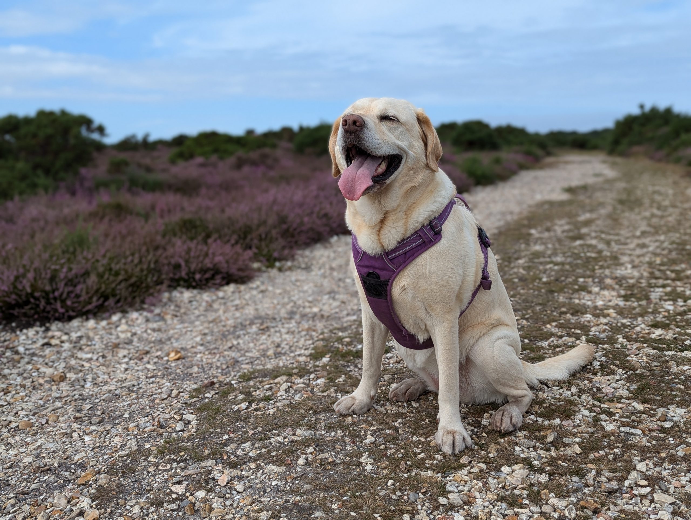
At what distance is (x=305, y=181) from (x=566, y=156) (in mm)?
26154

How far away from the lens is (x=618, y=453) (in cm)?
294

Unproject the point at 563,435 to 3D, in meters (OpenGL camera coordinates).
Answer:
(1.36, -1.10, -3.15)

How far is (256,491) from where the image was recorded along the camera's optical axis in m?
2.83

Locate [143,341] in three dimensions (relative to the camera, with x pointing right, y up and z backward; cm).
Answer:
(-211, -85, -525)

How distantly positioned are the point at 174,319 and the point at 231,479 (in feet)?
10.6

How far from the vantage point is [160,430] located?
3539 millimetres

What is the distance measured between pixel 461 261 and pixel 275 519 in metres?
1.73

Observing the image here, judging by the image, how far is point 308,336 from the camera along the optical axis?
515cm

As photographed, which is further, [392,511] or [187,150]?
[187,150]

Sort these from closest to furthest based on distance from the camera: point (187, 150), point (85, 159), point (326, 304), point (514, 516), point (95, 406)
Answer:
point (514, 516)
point (95, 406)
point (326, 304)
point (85, 159)
point (187, 150)

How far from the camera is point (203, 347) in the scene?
199 inches

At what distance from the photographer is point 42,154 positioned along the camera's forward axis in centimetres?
1273

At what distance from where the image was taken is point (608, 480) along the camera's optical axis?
2738mm

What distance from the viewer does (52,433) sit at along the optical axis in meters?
3.60

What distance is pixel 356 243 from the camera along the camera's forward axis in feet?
10.3

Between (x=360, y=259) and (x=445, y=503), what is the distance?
1416 mm

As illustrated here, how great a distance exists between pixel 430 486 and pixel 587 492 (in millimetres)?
822

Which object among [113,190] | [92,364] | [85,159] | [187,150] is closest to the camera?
[92,364]

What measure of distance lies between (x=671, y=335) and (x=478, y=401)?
7.03ft

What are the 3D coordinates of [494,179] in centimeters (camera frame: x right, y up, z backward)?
(516, 280, -1742)

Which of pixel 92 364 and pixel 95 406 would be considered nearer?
pixel 95 406
